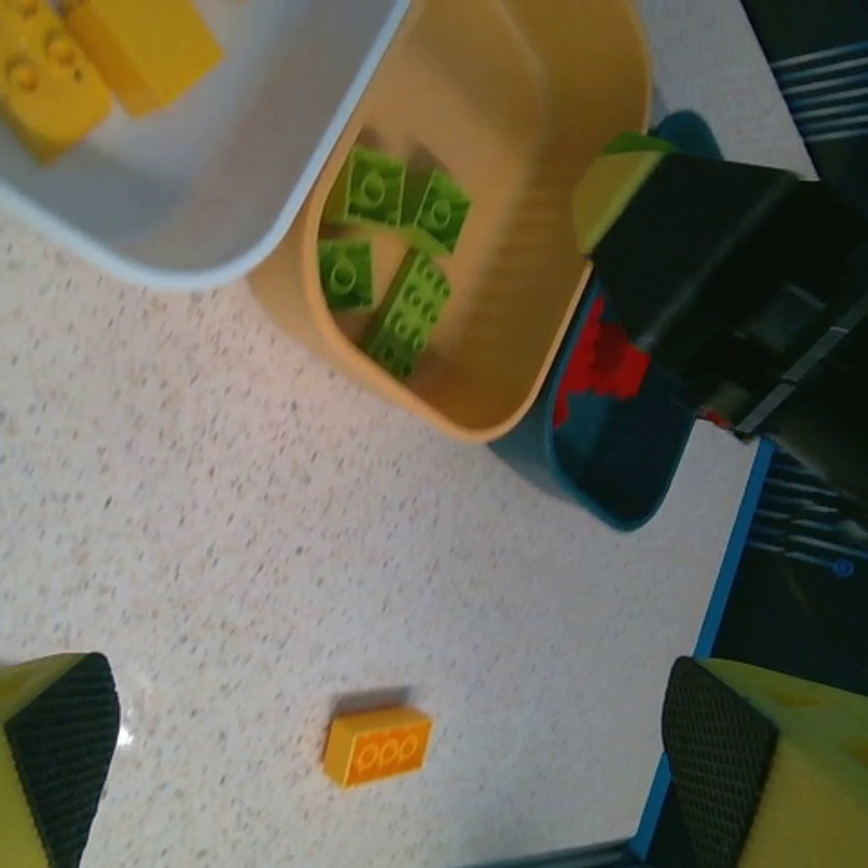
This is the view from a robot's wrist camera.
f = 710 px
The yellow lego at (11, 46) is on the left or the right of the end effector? Left
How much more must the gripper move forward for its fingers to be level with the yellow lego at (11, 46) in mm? 180 mm
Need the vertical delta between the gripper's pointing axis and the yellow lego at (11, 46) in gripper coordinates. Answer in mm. Up by 82 mm
